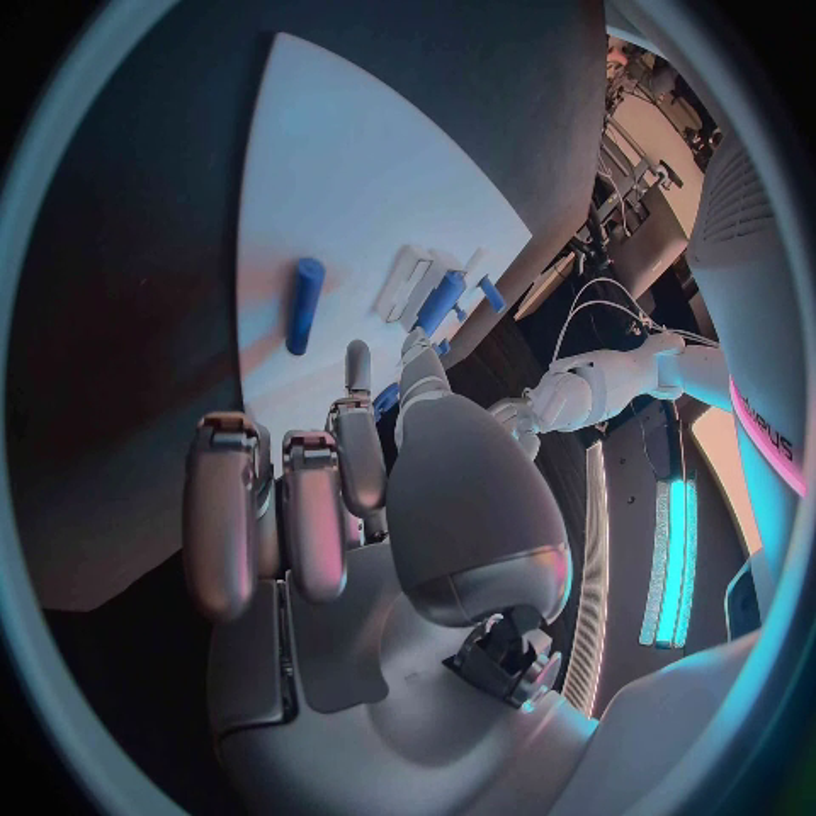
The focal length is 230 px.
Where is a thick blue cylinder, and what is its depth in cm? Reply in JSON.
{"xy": [310, 272], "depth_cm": 9.4}
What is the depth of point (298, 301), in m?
0.10
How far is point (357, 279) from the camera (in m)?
0.14
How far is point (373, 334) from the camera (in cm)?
20.9
